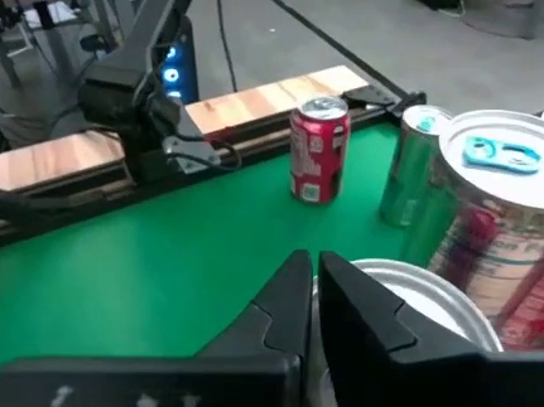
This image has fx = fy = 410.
> What's the depth of point (457, 217) in this frame (centimetres)?
Around 13.0 centimeters.
> What distance is point (206, 14) from the camera at (centimetres)?
Looks like 296.6 centimeters.
> From where this photo was taken, how far away is point (337, 270) (centimetres)?
Maybe 9.0 centimeters.
> distance camera point (77, 245)
Give it in centimetres.
46.1 centimeters or so.
> If you measured straight from point (269, 300) to point (20, 193) with a ruler, what would you get (centimetres)?
My estimate is 52.4 centimeters.
> I'm trying to tell which is farther from the camera, point (457, 155) or point (269, 300).
Point (457, 155) is the farther one.
> In this photo, does point (20, 193) lie less than 80 centimeters from the point the shot was taken from?
Yes
